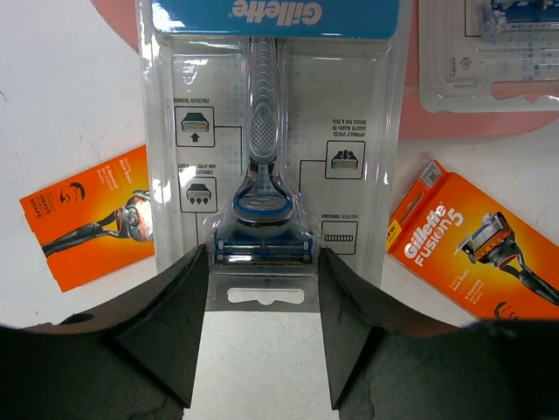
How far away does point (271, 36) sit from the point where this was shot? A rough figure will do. 5 in
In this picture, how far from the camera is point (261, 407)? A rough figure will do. 14 in
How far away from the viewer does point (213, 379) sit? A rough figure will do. 14 in
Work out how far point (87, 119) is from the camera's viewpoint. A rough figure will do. 14 in
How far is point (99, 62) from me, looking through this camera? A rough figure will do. 13 in
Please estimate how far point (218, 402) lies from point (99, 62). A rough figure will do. 15 in
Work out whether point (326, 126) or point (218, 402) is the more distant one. point (218, 402)
